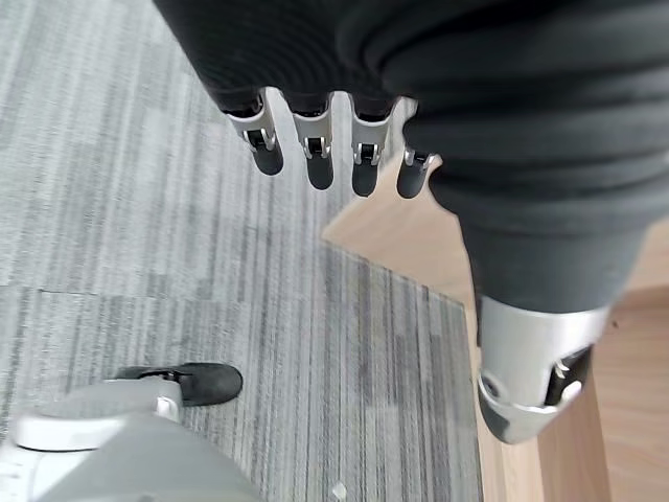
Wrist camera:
Input: Find the depth of point x=505, y=55.
Output: approximately 4.6 centimeters
Input: At what distance from the camera does point x=333, y=362 appear?
Output: approximately 64.0 centimeters
Input: Find the distance between point x=220, y=150 and the camera.
Output: approximately 64.2 centimeters
Input: Which is nearer in depth, point x=474, y=129 or point x=338, y=462?
Output: point x=474, y=129
Input: Checking: how far is point x=62, y=45 from my camera right now?
Output: approximately 56.9 centimeters
